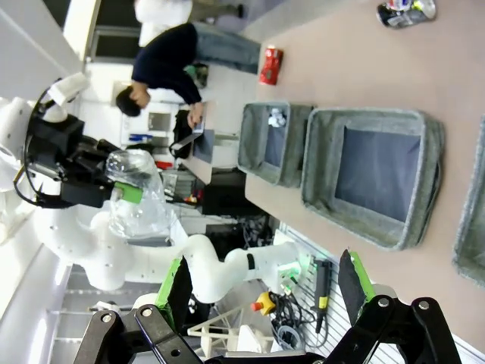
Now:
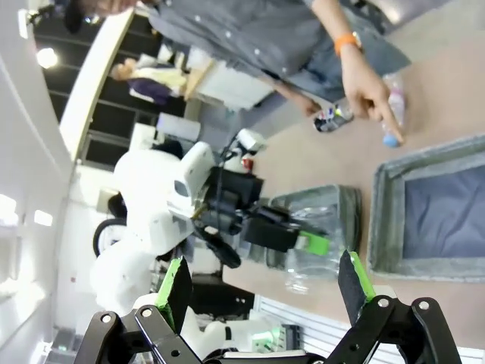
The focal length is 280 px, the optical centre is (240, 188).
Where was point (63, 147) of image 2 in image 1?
[69, 50]
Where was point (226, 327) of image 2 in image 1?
[249, 255]
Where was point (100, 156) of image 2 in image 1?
[110, 50]
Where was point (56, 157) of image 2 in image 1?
[61, 61]
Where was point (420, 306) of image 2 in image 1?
on the gripper
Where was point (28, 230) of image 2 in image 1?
hidden
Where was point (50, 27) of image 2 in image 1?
out of view
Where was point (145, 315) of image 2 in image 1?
on the gripper
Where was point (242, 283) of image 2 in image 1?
[267, 205]
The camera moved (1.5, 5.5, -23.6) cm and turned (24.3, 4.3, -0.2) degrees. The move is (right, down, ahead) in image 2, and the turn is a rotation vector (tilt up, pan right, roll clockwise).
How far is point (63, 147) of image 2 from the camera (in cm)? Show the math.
In image 1: (69, 50)
Lens distortion: too large to triangulate
Depth by eye: about 408.3 cm
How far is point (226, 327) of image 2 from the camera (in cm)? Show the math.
In image 1: (249, 255)
Lens distortion: too large to triangulate
Depth by eye: about 96.2 cm
